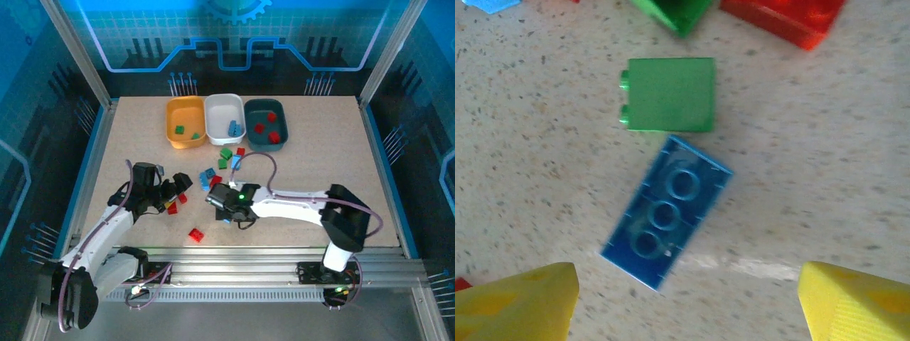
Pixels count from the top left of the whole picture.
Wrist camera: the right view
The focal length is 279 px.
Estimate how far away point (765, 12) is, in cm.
11.1
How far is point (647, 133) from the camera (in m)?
0.140
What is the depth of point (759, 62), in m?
0.130
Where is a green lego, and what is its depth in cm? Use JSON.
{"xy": [668, 94], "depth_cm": 12.1}
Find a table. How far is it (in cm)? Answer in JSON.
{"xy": [824, 178], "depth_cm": 13.2}
